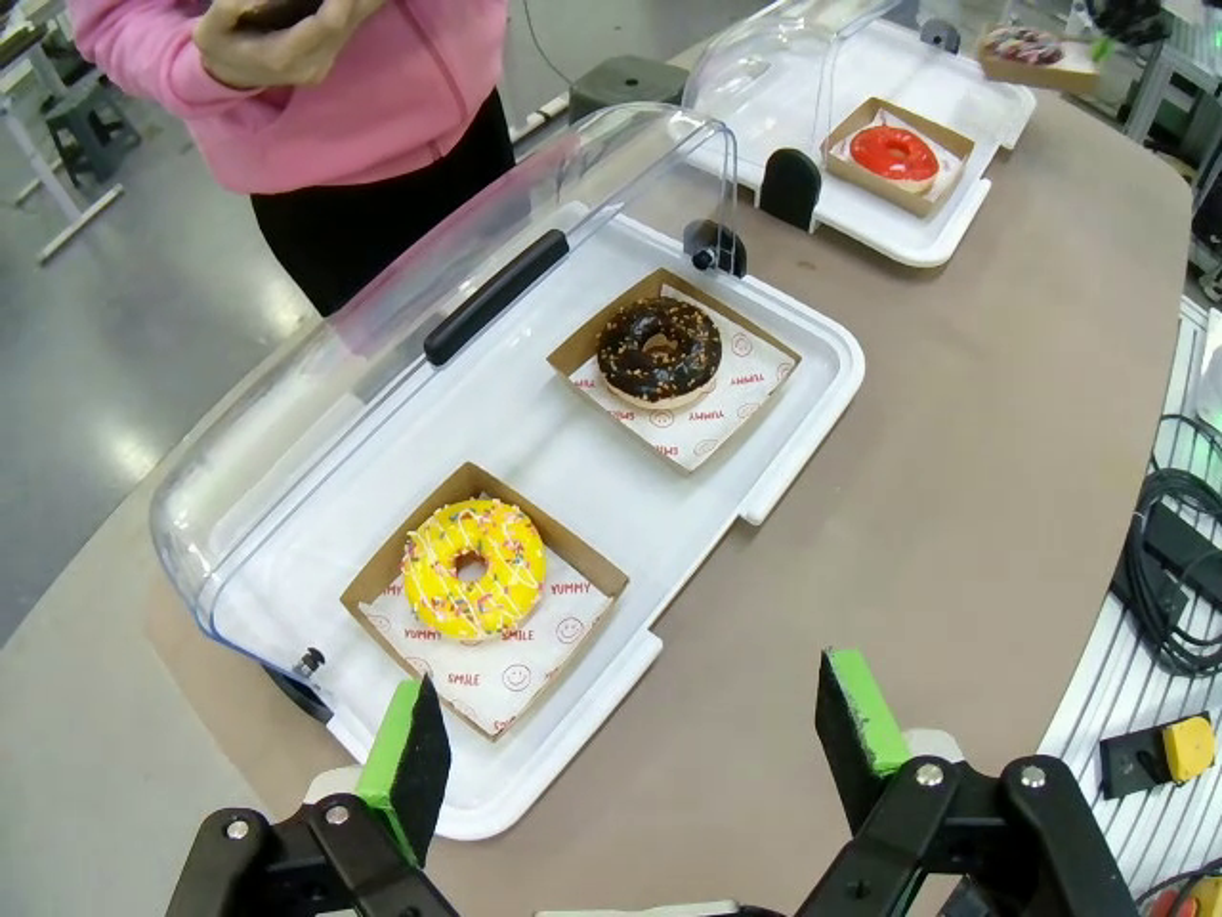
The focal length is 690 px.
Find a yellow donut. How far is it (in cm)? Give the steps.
Position in the image: (493, 533)
Endpoints: (403, 569), (545, 569)
Span in the image = 545 - 403 = 142 px
Actual span: about 9.1 cm
Depth = focal length * actual span / span in the image = 690 * 9.1 / 142 = 44.2 cm
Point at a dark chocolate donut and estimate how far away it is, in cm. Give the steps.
Position in the image: (659, 344)
Endpoints: (604, 377), (713, 322)
Span in the image = sqrt((713 - 604)^2 + (377 - 322)^2) = 122 px
Actual span: about 9.4 cm
Depth = focal length * actual span / span in the image = 690 * 9.4 / 122 = 53.2 cm
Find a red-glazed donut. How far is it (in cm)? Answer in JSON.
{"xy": [892, 153], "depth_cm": 60.0}
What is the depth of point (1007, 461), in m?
0.48
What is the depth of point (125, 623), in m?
1.33
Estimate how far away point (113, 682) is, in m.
1.26
